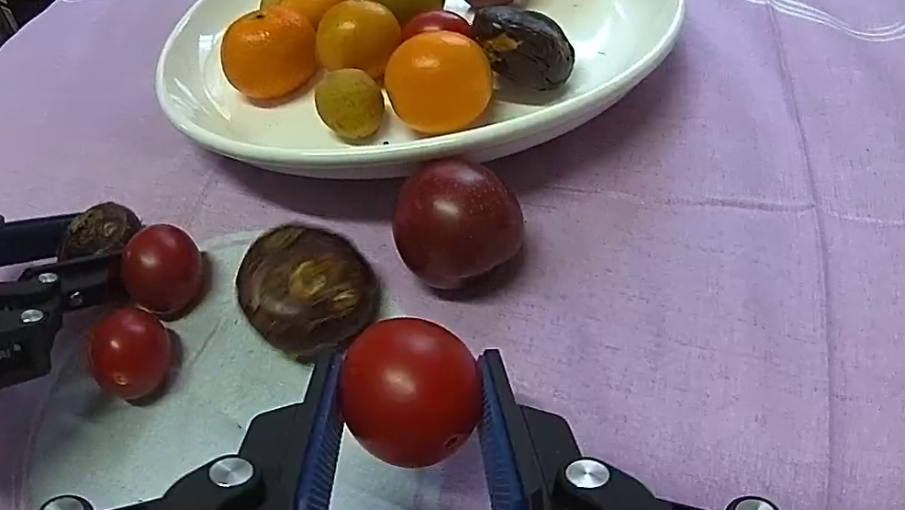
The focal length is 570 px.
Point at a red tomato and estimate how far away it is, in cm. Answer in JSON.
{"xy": [407, 392], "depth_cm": 10.2}
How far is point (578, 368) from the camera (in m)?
0.151
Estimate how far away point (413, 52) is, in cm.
19.6
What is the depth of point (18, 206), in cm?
26.4
